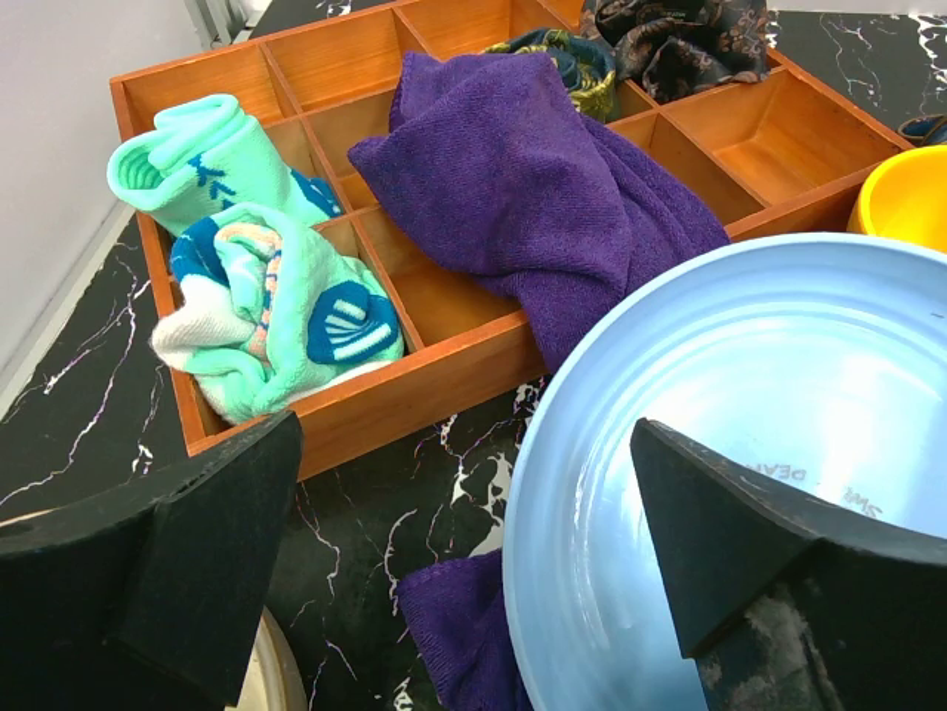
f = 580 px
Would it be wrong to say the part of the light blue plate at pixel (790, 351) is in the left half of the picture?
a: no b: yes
b
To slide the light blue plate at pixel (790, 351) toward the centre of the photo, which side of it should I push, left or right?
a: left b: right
b
